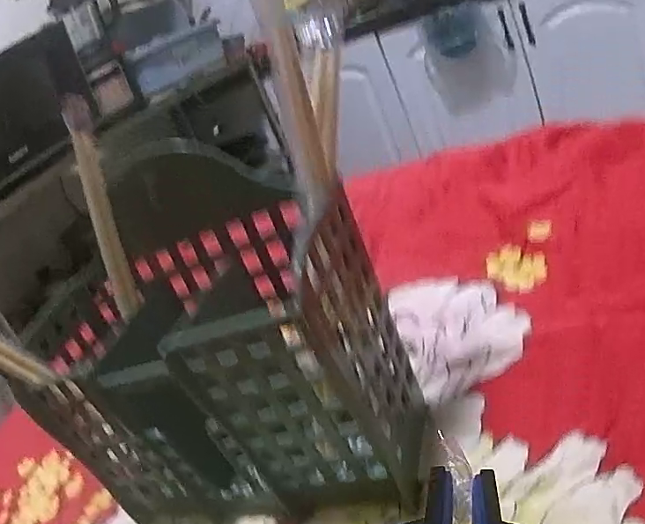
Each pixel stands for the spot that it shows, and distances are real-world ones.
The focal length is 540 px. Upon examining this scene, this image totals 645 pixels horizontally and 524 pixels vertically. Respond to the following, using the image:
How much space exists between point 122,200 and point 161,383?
0.10 meters

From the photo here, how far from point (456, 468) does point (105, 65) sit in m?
1.40

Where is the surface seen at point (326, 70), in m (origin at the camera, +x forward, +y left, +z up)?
(0.210, 0.002, 0.077)

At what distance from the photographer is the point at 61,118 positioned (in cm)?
103.9

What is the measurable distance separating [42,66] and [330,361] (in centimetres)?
112.4

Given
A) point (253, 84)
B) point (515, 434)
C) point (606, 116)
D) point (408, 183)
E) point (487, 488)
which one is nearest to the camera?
point (487, 488)

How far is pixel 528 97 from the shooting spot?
150.1 cm

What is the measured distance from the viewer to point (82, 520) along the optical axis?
30.2 cm

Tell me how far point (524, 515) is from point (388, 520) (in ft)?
0.19

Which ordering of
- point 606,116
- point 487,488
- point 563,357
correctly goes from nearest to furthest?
point 487,488 → point 563,357 → point 606,116

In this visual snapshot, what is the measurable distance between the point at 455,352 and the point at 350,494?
0.10 m

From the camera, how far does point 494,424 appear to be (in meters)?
0.22

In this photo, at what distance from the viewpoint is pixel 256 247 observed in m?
0.25

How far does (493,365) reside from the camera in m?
0.25

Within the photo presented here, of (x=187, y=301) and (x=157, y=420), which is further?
(x=187, y=301)

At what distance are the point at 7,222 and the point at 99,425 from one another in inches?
55.09

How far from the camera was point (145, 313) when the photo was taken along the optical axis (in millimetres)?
253

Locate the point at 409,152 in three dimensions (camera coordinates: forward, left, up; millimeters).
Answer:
(1761, -274, 365)

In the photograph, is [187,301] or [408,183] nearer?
[187,301]

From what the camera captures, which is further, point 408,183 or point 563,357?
point 408,183

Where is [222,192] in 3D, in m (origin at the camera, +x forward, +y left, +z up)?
(0.239, 0.045, 0.031)

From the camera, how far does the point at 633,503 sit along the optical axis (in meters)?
0.15

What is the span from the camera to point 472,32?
141.7 cm
